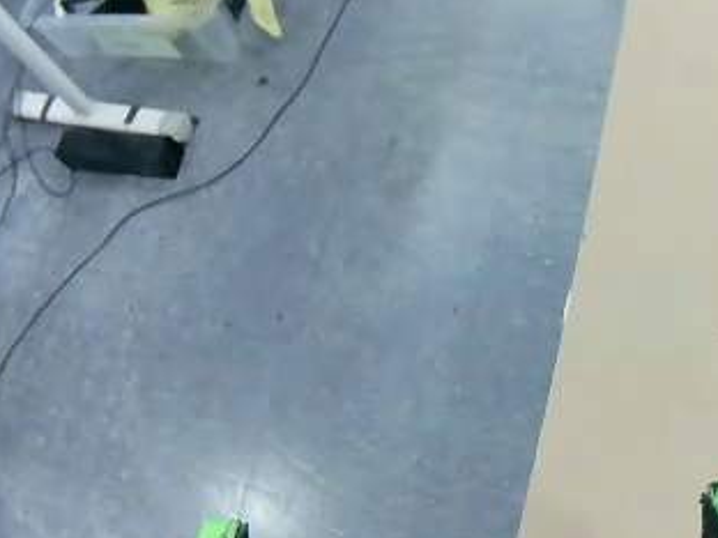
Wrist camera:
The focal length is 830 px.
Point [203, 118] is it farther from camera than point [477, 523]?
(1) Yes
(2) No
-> 1
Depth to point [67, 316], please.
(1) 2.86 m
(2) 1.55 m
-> 2
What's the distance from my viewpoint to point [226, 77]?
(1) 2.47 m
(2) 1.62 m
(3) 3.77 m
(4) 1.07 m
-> 2
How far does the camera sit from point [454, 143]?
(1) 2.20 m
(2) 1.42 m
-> 2
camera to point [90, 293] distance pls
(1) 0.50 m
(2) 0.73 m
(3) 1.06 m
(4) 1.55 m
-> 4
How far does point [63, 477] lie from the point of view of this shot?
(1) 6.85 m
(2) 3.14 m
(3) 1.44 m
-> 3
